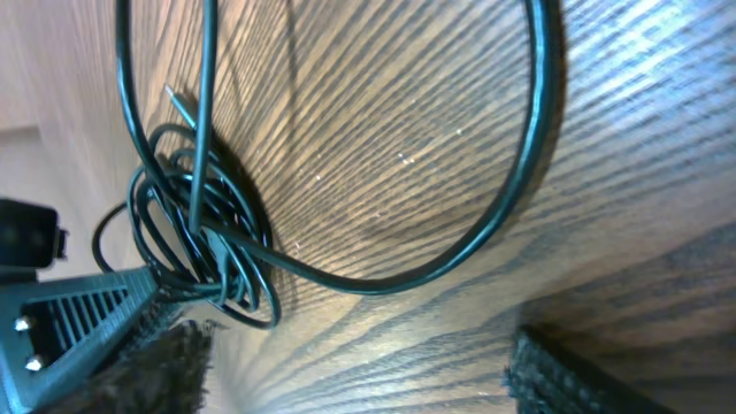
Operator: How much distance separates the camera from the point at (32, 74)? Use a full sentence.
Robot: Measured from the camera, the point at (32, 74) is 56.4 centimetres away.
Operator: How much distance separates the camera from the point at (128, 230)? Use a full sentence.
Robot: Measured from the camera, the point at (128, 230) is 46.1 centimetres away.
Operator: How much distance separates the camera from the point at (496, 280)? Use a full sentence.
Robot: Measured from the camera, the point at (496, 280) is 10.0 centimetres away.
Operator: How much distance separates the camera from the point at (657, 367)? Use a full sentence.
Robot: Measured from the camera, the point at (657, 367) is 7.9 centimetres away.
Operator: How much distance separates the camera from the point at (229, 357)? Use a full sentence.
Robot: Measured from the camera, the point at (229, 357) is 32.5 centimetres away.
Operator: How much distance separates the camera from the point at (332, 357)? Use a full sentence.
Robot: Measured from the camera, the point at (332, 357) is 18.4 centimetres away.
